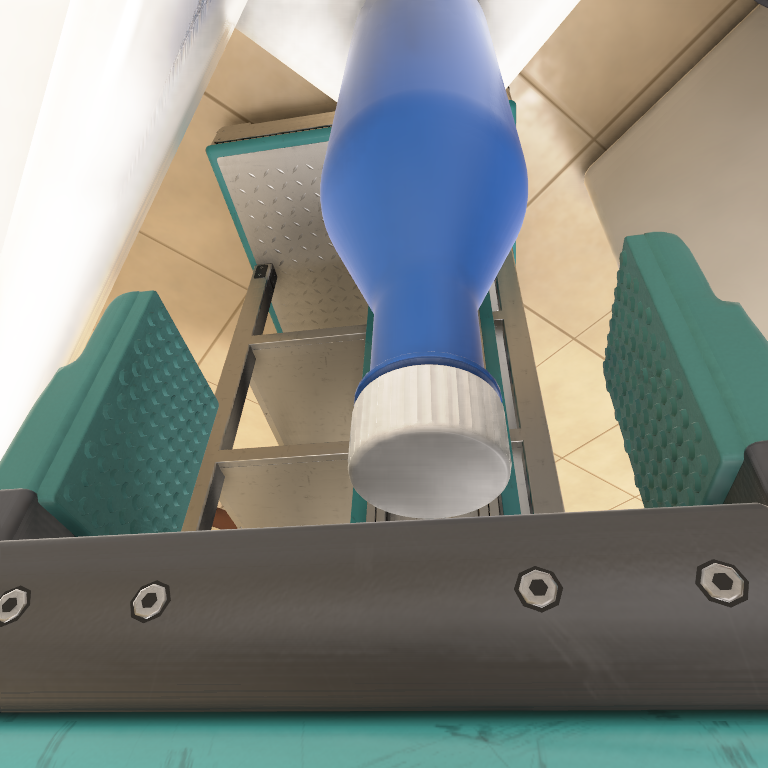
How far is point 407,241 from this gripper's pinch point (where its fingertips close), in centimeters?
2.7

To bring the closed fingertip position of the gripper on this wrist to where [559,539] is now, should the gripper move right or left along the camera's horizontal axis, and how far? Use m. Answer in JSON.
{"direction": "right", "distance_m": 0.018}

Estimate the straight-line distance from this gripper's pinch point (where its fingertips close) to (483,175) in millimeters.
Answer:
56

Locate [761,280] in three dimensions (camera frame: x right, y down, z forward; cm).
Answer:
(47.5, -13.0, 73.3)

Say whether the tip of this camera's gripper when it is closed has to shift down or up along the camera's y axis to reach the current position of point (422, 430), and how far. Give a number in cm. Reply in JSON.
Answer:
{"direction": "down", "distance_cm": 2.0}

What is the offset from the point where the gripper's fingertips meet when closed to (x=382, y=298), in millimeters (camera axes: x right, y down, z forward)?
(-2, -9, 10)

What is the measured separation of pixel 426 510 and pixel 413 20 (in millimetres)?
177

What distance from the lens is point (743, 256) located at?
771mm

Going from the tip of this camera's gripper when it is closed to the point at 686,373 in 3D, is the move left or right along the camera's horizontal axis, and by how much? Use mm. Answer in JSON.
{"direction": "right", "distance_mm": 43}

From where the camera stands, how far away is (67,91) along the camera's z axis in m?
0.131

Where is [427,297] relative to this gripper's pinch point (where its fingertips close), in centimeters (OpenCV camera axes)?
(0.8, -0.8, 0.1)

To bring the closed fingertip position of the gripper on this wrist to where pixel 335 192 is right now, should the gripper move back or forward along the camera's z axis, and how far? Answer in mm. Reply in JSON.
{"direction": "forward", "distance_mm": 37}

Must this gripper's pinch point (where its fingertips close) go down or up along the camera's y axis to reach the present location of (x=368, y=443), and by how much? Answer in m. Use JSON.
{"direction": "down", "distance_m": 0.023}

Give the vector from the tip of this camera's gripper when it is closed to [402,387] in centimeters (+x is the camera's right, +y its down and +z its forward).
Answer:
(0.2, 1.2, -2.0)

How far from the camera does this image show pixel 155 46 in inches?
4.95

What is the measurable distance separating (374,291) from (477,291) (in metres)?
0.026

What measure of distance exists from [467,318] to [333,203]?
0.206ft

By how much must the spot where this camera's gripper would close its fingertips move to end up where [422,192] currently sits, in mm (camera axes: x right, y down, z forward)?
(8, -37, 17)

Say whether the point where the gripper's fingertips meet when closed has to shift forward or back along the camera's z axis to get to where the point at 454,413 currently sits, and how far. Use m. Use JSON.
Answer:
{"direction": "back", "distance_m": 0.025}

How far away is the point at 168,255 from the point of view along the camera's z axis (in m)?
1.390
